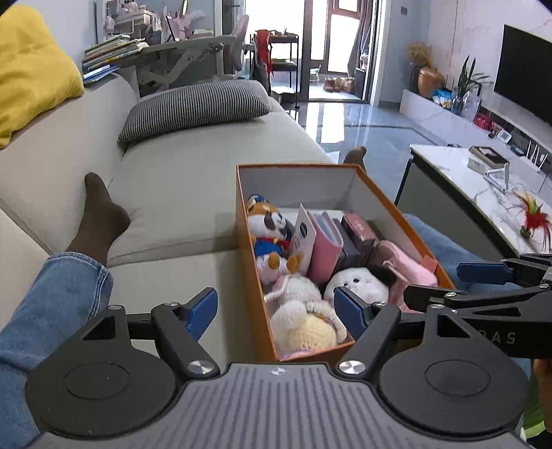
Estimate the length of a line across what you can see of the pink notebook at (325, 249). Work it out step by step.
Real span ≈ 9.5 cm
Edges: (325, 211), (325, 283)
Apparent span = 283 - 211 = 72 px
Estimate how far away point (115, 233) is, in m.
0.412
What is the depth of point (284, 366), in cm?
6.2
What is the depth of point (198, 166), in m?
0.605
